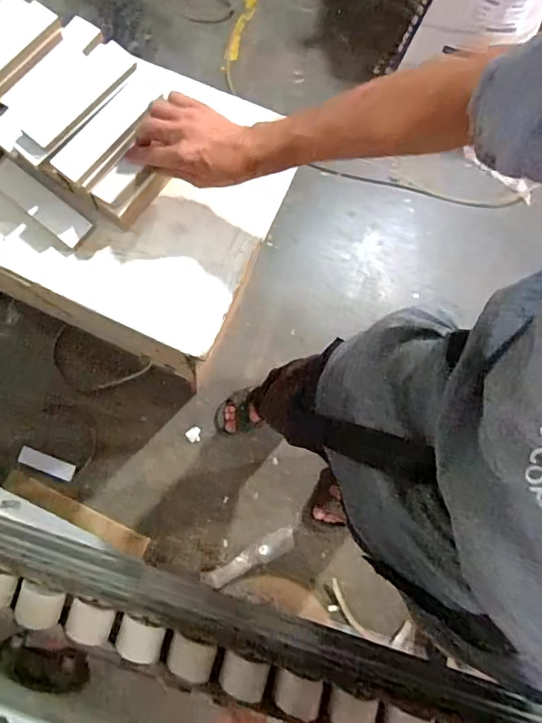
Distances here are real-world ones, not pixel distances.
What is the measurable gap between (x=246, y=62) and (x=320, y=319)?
90.5 cm

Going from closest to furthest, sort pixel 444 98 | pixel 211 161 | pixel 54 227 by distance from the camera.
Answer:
pixel 444 98 → pixel 211 161 → pixel 54 227

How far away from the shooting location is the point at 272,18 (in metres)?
1.600

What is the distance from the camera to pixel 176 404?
4.239 ft

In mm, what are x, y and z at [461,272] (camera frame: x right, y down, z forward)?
(523, -272, 1451)

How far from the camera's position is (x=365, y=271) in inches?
57.03

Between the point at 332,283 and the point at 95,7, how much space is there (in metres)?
1.205

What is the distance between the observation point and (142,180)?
1.735 feet

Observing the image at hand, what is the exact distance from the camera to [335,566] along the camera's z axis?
1275mm

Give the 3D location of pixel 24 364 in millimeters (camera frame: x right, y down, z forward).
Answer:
(-672, -1, 1228)

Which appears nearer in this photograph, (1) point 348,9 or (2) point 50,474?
(2) point 50,474

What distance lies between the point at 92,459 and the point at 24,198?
33.09 inches

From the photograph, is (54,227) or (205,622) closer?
(205,622)

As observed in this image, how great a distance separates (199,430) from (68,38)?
949 mm

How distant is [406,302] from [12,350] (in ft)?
3.624

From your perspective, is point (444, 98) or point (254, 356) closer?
point (444, 98)

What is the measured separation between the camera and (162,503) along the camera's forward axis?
123.7cm

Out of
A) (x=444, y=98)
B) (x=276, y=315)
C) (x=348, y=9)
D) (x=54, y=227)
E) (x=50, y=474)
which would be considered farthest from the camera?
(x=348, y=9)

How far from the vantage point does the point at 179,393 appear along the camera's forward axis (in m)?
1.292

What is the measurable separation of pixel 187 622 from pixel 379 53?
178.0 cm

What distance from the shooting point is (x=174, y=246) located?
0.584m

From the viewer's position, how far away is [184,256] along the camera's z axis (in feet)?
1.915

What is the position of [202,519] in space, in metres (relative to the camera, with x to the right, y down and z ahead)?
(-0.188, 0.377, 1.251)
